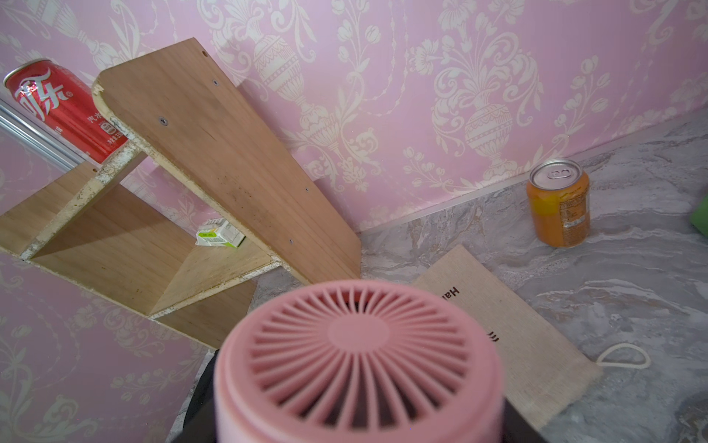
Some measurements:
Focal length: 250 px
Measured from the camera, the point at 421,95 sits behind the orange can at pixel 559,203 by 12.1cm.
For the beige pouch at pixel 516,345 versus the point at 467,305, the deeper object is the point at 467,305.
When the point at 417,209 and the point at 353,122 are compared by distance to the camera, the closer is the point at 353,122.
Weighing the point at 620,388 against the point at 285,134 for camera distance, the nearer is the point at 620,388.
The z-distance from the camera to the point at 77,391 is 53.3cm.
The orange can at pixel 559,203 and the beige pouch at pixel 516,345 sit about 18.0cm from each other.
